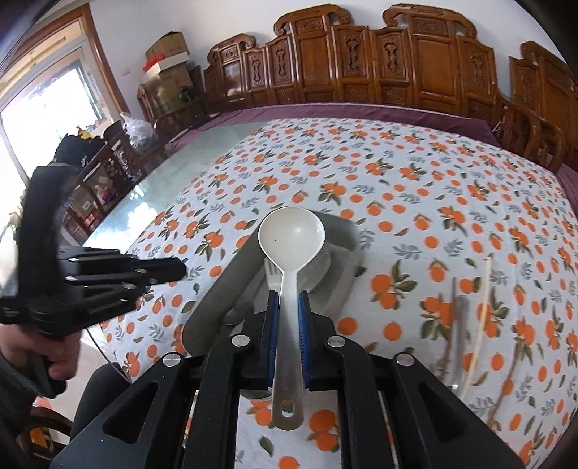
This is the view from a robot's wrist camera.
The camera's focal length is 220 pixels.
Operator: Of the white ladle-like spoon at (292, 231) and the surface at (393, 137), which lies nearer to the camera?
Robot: white ladle-like spoon at (292, 231)
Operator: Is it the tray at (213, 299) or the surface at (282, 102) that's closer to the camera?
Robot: tray at (213, 299)
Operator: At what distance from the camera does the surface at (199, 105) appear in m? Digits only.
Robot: 1.558
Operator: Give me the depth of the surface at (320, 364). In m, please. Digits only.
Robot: 0.071
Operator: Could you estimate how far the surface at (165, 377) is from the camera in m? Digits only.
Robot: 0.056
